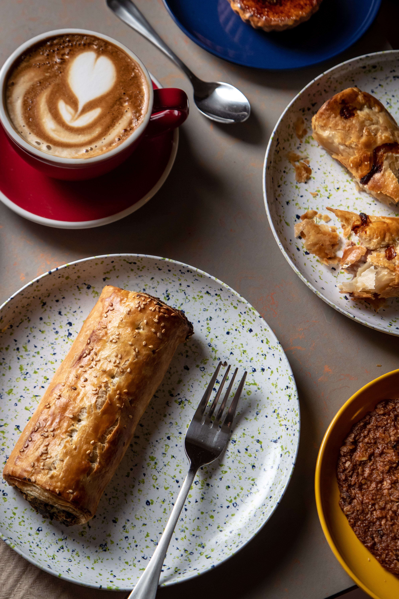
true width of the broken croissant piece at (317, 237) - 2.6 cm.
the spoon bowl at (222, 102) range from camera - 46.1 cm.
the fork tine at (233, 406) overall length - 4.2 cm.
